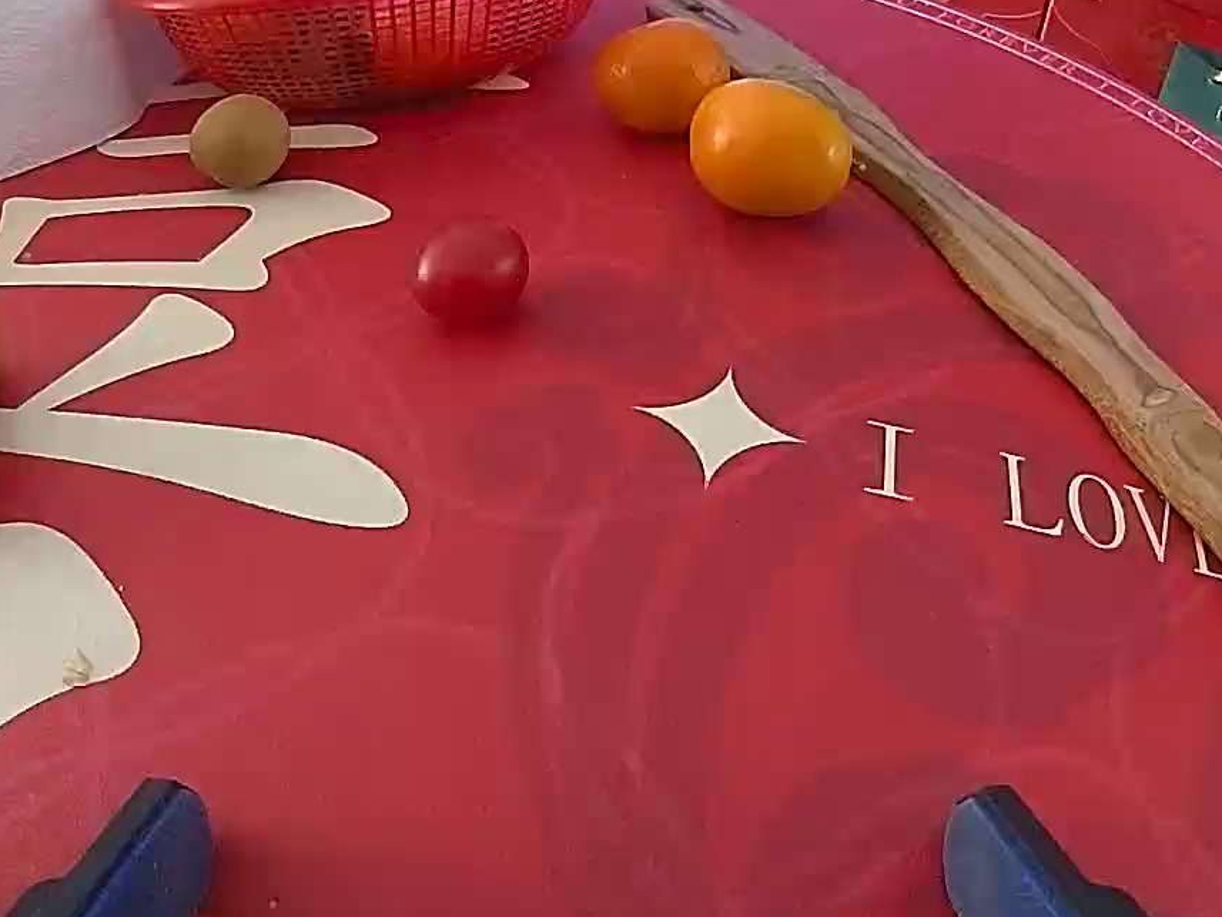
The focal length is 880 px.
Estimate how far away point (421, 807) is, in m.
0.115
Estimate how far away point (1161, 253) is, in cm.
20.2
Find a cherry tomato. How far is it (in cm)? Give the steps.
Pixel: (474, 273)
Edges: (416, 265), (527, 287)
Size in pixels = √((527 − 416)² + (287 − 265)²) = 113 px
Real size ≈ 2.2 cm
Distance = focal length × real size ÷ size in pixels = 880 × 2.2 ÷ 113 = 17.1 cm
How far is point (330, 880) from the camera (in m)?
0.109
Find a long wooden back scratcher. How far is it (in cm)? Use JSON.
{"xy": [1208, 477], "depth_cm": 14.1}
